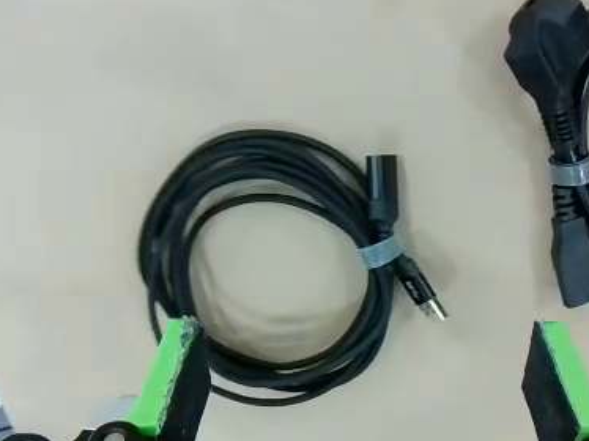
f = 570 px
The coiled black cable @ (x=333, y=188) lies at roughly 26.3cm from the camera.
